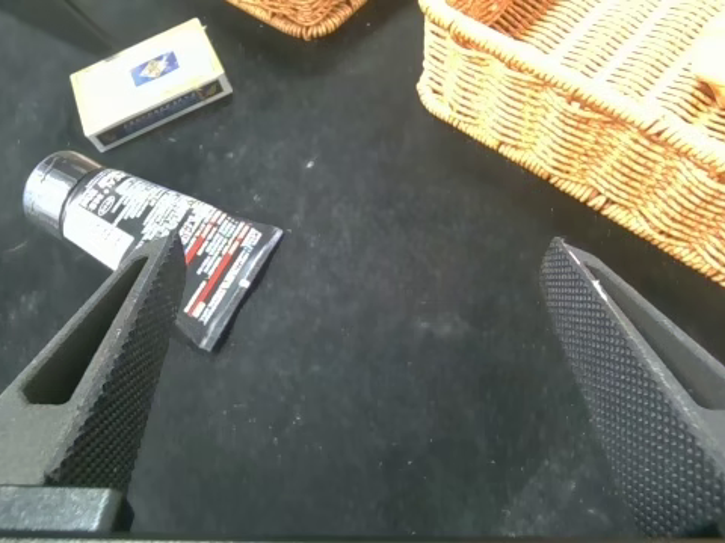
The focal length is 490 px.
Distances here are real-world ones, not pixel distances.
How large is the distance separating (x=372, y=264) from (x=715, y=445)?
191 millimetres

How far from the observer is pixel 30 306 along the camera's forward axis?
26.9 cm

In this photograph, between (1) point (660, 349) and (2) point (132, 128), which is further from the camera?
(2) point (132, 128)

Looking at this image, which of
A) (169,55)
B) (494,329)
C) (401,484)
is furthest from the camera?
(169,55)

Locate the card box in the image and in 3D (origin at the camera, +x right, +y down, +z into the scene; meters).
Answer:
(148, 83), at (-0.139, -0.122, 0.310)

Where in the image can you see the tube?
(148,233)

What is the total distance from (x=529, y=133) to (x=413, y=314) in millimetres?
111

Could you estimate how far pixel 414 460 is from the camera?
21.7 centimetres

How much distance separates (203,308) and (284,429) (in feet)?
0.25

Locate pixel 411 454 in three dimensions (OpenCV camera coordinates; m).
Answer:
(0.021, 0.081, 0.219)

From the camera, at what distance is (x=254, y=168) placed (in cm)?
29.4

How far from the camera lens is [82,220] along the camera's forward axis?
24.6 centimetres

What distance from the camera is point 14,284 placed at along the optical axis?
276mm

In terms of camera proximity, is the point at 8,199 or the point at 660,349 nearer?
the point at 660,349

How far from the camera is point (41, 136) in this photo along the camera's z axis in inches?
12.71

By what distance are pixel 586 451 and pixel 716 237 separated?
108 mm

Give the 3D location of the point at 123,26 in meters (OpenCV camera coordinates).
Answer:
(-0.184, -0.189, 0.363)

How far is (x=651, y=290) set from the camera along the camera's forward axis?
24.0cm

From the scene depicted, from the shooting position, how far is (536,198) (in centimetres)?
26.7
